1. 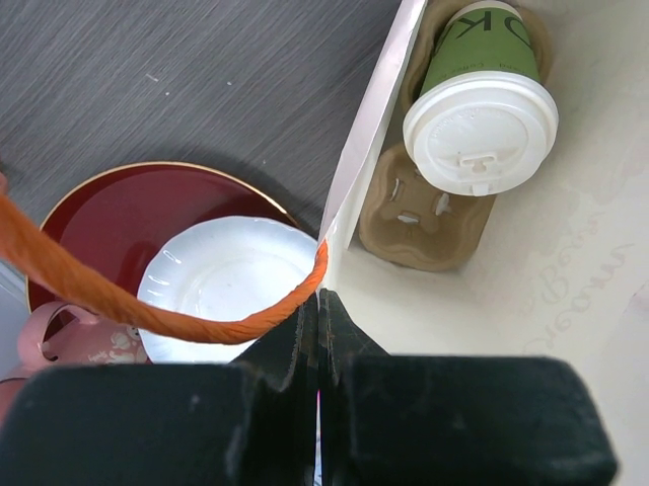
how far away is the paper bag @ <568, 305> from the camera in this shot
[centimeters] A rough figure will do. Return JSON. {"value_cm": 20}
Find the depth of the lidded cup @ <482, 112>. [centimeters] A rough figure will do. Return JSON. {"value_cm": 20}
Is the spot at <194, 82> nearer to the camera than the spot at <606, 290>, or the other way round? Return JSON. {"value": "spot at <606, 290>"}
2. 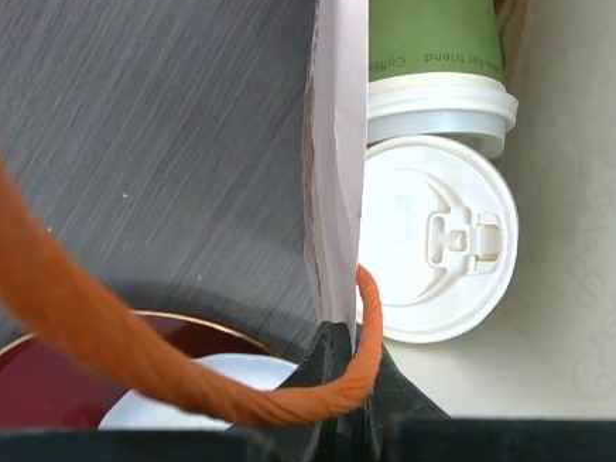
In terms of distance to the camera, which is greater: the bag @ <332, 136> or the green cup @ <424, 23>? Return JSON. {"value": "green cup"}
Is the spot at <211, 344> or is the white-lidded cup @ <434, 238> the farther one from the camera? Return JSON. {"value": "spot at <211, 344>"}
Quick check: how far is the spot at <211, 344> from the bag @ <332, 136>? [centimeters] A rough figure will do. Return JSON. {"value_cm": 28}
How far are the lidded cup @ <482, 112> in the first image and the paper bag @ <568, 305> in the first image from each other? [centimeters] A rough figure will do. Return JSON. {"value_cm": 11}
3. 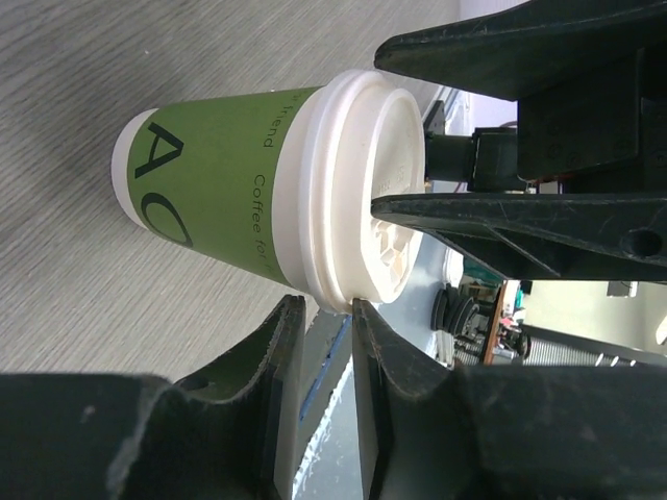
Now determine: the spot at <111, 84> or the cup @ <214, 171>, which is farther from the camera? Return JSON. {"value": "spot at <111, 84>"}
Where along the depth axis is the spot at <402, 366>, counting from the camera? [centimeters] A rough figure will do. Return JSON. {"value_cm": 8}
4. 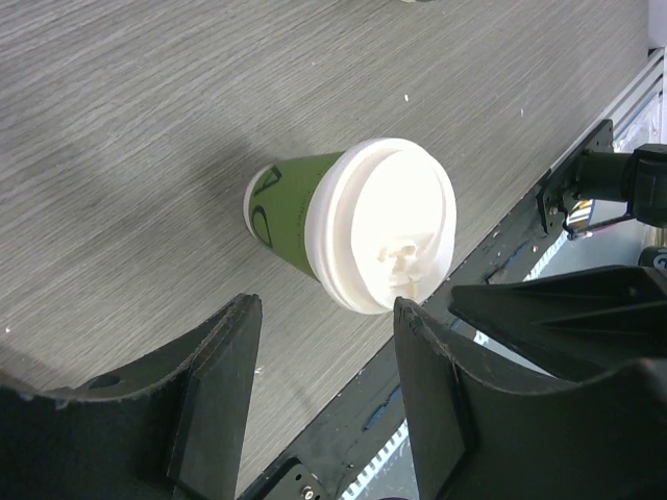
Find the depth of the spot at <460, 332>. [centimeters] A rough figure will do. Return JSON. {"value_cm": 46}
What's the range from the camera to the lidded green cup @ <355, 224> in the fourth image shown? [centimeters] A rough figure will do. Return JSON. {"value_cm": 18}
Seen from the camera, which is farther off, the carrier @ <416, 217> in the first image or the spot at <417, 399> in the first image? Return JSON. {"value": "carrier @ <416, 217> in the first image"}
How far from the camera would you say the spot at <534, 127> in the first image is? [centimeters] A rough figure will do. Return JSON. {"value_cm": 20}
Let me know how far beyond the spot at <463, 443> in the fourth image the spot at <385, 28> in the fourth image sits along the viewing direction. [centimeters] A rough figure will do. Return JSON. {"value_cm": 24}
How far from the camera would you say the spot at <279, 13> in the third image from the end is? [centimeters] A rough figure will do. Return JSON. {"value_cm": 36}
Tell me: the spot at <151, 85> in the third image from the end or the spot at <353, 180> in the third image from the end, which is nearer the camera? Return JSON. {"value": "spot at <353, 180> in the third image from the end"}
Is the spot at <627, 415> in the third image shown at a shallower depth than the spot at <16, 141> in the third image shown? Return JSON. {"value": true}
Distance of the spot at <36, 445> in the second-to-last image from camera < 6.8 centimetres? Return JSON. {"value": true}
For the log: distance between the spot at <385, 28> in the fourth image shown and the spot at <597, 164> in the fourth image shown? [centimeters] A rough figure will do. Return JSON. {"value_cm": 37}
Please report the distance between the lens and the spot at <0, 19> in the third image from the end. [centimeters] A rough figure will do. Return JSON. {"value_cm": 36}
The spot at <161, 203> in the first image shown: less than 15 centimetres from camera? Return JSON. {"value": false}
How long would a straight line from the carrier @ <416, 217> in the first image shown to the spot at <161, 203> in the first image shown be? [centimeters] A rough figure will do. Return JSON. {"value_cm": 23}
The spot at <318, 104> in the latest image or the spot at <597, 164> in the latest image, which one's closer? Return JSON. {"value": "spot at <318, 104> in the latest image"}
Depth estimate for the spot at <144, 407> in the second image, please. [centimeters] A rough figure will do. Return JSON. {"value_cm": 37}
